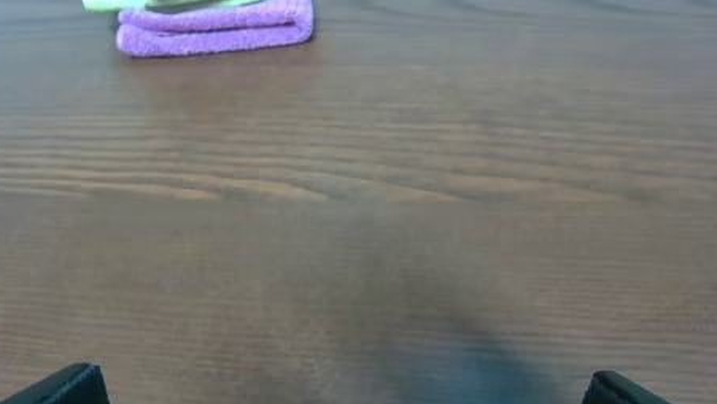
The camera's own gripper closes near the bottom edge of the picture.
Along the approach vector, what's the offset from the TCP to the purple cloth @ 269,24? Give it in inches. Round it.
14 in
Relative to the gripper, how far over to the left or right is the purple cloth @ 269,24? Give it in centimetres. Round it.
left by 6 cm
